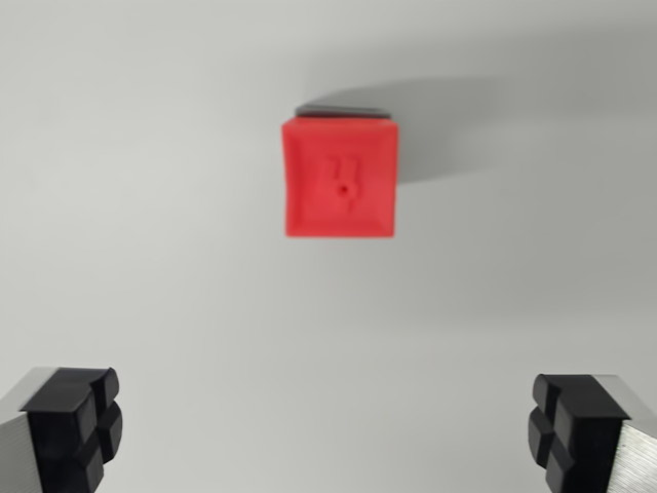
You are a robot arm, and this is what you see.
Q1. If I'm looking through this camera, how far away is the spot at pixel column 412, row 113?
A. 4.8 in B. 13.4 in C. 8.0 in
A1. B

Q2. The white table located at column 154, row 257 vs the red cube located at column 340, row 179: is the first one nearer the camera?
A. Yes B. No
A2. B

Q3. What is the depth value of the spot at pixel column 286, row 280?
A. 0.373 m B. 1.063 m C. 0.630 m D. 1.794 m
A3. A

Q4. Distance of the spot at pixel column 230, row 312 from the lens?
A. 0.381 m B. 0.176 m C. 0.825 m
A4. A

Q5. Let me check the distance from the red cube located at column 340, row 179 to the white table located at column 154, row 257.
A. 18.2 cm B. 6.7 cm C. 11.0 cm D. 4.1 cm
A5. A

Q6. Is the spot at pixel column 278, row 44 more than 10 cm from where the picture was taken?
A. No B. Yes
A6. B

